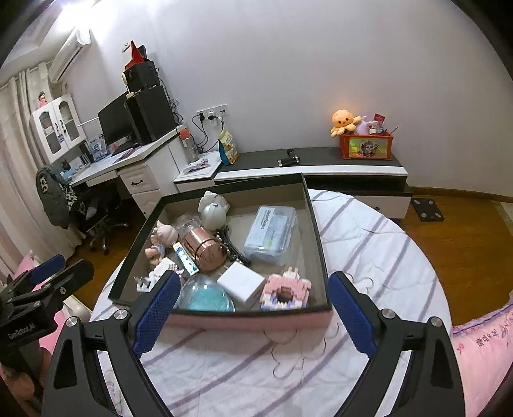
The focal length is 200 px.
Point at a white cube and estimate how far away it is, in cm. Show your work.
Location: (240, 285)
Endpoints: (234, 299), (251, 269)
Apparent span = √((251 - 234)² + (299 - 269)²) = 34 px
Real span ≈ 4.1 cm
Depth = focal length · real span / apparent span = 200 · 4.1 / 34 = 24.1 cm
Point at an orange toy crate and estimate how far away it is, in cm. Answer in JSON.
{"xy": [365, 144], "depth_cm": 95.9}
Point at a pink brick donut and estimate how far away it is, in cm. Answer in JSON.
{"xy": [285, 290], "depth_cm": 20.5}
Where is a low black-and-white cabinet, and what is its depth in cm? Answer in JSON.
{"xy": [321, 166], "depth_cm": 103.6}
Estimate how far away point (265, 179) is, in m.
0.335
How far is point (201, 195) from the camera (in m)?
0.362
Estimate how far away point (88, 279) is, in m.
0.111
